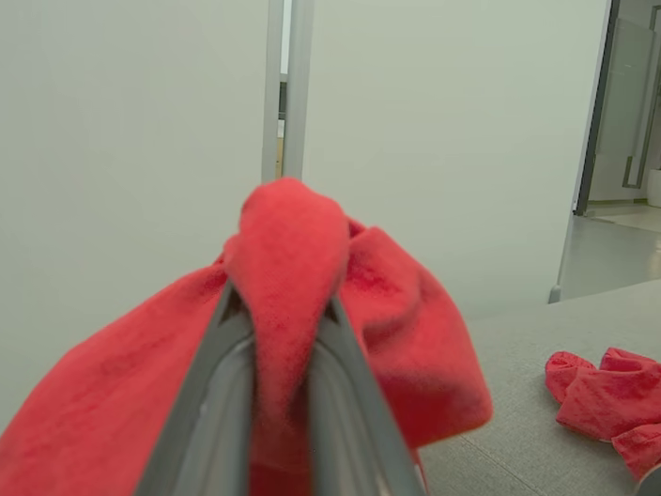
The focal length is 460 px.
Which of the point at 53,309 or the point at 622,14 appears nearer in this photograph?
the point at 53,309

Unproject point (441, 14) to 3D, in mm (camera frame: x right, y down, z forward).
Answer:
(229, -482, 965)

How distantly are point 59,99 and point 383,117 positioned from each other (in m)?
0.602

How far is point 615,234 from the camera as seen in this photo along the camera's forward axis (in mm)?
3662

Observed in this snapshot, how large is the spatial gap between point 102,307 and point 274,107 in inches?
17.62

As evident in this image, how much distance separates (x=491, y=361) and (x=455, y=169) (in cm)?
56.5

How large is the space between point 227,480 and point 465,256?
119.7 cm

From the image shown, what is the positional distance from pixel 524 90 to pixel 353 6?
54.7 centimetres

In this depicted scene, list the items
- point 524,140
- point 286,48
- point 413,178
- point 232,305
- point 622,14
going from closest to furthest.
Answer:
point 232,305, point 286,48, point 413,178, point 524,140, point 622,14

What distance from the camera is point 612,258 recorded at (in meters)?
3.034

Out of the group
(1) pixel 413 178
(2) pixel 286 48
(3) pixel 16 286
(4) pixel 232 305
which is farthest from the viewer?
(1) pixel 413 178

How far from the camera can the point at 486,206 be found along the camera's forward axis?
1203mm

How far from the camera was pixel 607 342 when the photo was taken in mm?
738

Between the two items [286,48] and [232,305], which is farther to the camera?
[286,48]

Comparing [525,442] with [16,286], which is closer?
[525,442]

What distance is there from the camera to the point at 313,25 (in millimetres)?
803

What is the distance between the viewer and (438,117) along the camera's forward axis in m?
1.032

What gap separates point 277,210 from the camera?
89 mm

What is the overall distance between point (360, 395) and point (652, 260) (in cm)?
355.7

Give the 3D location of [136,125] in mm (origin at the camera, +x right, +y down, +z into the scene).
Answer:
(-295, -189, 667)

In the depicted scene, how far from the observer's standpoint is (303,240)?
86 mm

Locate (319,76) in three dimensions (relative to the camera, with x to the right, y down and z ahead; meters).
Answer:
(-0.018, -0.314, 0.835)

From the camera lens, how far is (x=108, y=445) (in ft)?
0.289
